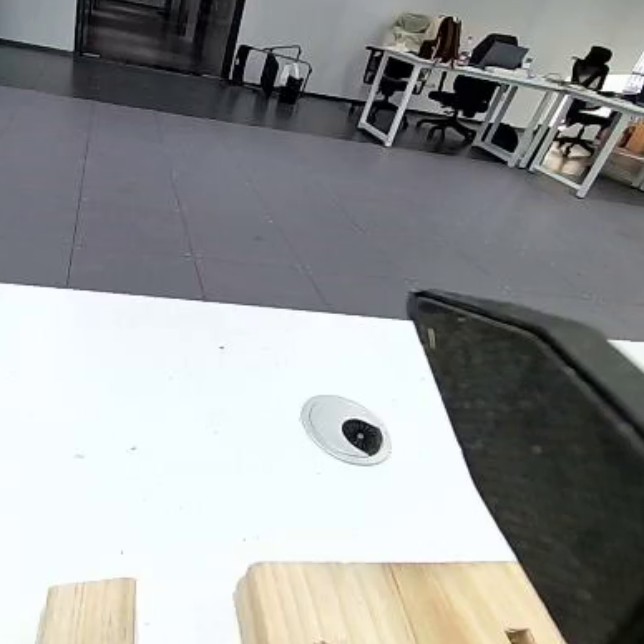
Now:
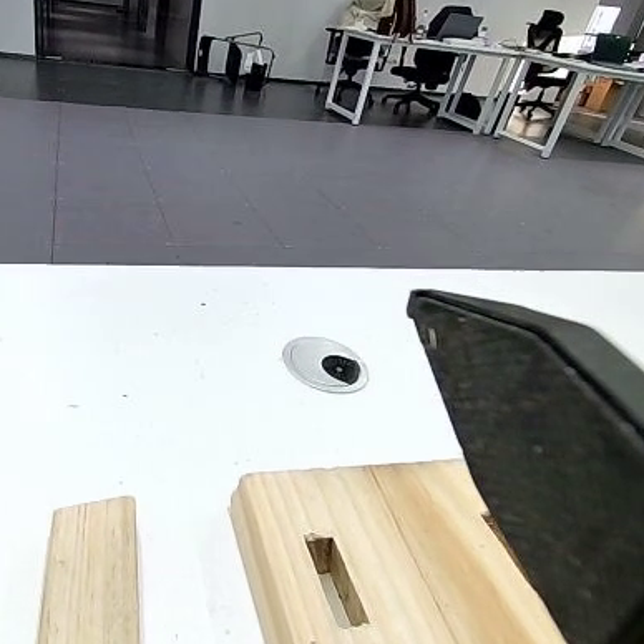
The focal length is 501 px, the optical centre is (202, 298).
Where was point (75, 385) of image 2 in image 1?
[82, 431]
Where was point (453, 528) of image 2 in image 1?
out of view
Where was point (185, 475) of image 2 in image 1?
[188, 549]
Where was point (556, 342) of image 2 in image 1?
on the gripper
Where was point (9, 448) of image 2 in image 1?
[7, 501]
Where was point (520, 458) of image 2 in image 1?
on the gripper
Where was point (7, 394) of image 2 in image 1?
[11, 435]
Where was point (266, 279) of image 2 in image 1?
[289, 322]
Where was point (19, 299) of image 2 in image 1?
[33, 326]
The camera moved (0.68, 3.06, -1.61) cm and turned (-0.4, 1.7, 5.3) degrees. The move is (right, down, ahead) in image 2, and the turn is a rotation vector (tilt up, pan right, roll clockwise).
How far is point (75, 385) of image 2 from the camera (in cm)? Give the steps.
Same point in image 1: (82, 431)
Lens distortion: small
Without the rotation = (82, 431) rotated by (0.4, -1.7, -5.3) degrees = (79, 439)
Shift in y = 439 - 385 = 54 px
Pixels from centre = 439 - 298 = 141 px
Depth = (focal length * move down - pixels from centre * move ahead) / shift = (501 * 3.06 - 141 * (-1.61)) / 54 = (1533.06 - (-227.01)) / 54 = 1760.07 / 54 = 32.6 cm
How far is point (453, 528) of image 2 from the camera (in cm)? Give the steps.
Same point in image 1: out of view, so can't triangulate
Depth ~ 23.8 cm
